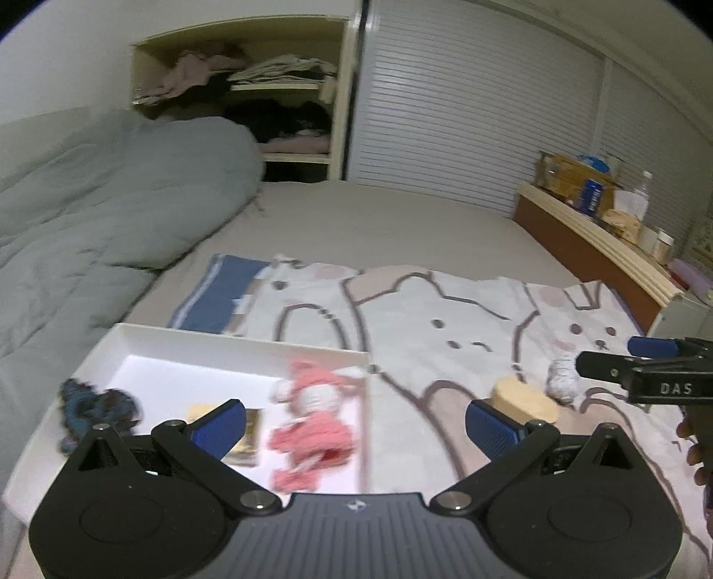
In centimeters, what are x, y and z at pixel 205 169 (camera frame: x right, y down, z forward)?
(-38.6, -39.8, 71.7)

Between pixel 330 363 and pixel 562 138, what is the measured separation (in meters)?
1.19

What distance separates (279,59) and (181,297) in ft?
3.06

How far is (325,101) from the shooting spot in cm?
85.2

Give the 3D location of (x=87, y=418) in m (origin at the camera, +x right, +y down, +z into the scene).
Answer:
(-0.248, 0.085, 0.223)

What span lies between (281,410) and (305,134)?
3.482 feet

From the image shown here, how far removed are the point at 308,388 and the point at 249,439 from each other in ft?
0.23

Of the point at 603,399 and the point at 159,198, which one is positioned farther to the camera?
the point at 159,198

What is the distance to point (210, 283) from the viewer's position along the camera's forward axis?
508 millimetres

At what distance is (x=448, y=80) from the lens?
0.84m

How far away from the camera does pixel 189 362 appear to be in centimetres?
35.6

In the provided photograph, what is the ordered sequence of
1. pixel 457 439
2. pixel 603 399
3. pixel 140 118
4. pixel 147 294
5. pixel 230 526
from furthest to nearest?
1. pixel 140 118
2. pixel 147 294
3. pixel 603 399
4. pixel 457 439
5. pixel 230 526

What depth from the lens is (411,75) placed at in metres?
0.84

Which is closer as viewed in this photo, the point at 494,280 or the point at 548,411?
the point at 548,411

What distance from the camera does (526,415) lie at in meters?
0.33

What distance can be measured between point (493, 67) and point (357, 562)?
4.125 ft

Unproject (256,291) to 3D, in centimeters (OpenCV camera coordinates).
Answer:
(-14.6, -4.9, 46.6)

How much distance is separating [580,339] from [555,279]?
25.3 cm

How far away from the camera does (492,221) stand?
944 millimetres

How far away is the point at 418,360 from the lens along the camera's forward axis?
0.41 m

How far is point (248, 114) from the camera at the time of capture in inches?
41.37

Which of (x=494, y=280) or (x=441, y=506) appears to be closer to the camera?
(x=441, y=506)

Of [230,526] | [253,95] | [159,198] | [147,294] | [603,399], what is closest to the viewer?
[230,526]
